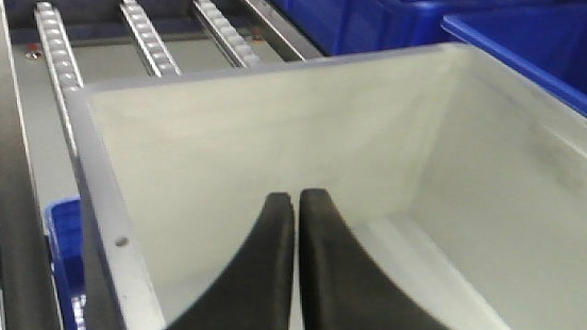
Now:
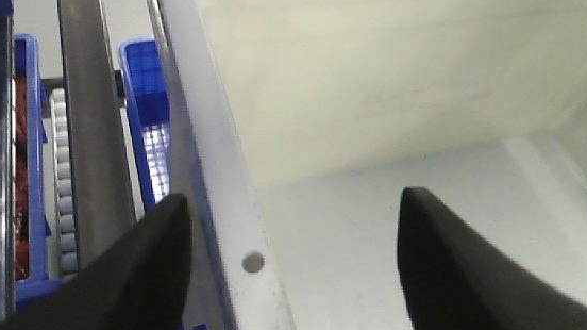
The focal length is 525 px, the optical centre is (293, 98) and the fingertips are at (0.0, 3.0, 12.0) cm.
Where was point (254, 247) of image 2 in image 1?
[122, 234]
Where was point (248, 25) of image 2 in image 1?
[133, 133]
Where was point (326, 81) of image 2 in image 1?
[200, 174]
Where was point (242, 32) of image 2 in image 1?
[130, 139]
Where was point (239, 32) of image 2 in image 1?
[128, 139]
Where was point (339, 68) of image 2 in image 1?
[208, 163]
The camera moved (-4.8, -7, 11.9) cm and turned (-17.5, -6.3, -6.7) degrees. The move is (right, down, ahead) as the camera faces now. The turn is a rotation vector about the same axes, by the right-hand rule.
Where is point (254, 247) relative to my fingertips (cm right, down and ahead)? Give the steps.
Same point in image 1: (122, 234)
Lens distortion: small
With the camera's turn undone = (122, 234) rotated by (17.5, 6.3, 6.7) degrees = (183, 53)
Parallax in y = 53 − 247 = -194 px
Pixels from centre = 53 − 98 = -45 px
Depth = (focal length × move down − pixels from centre × move ahead) ÷ parallax = (525 × (-7) − (-45) × 11.9) ÷ (-194) = (-3675 − (-535.5)) ÷ (-194) = -3139.5 ÷ (-194) = 16.2 cm
Right of the camera = (x − centre x) × depth ÷ focal length = (254 − 293) × 16.2 ÷ 525 = -1.2 cm
Down from the camera = (y − centre y) × depth ÷ focal length = (247 − 98) × 16.2 ÷ 525 = 4.6 cm
From the fingertips = (right, down, depth) − fingertips = (-1.2, 4.6, 16.2) − (0.0, 3.0, 12.0) = (-1.2, 1.6, 4.2) cm
Is that point where the fingertips would close? no
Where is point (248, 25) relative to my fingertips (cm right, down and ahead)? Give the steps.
Same point in image 1: (133, 133)
Lens distortion: small
With the camera's turn undone = (133, 133) rotated by (17.5, 6.3, 6.7) degrees = (197, -44)
Parallax in y = -44 − 25 = -69 px
Pixels from centre = -44 − 98 = -142 px
Depth = (focal length × move down − pixels from centre × move ahead) ÷ parallax = (525 × (-7) − (-142) × 11.9) ÷ (-69) = (-3675 − (-1689.8)) ÷ (-69) = -1985.2 ÷ (-69) = 28.8 cm
Right of the camera = (x − centre x) × depth ÷ focal length = (248 − 293) × 28.8 ÷ 525 = -2.5 cm
Down from the camera = (y − centre y) × depth ÷ focal length = (25 − 98) × 28.8 ÷ 525 = -4.0 cm
From the fingertips = (right, down, depth) − fingertips = (-2.5, -4.0, 28.8) − (0.0, 3.0, 12.0) = (-2.5, -7.0, 16.8) cm
Is that point where the fingertips would close? no
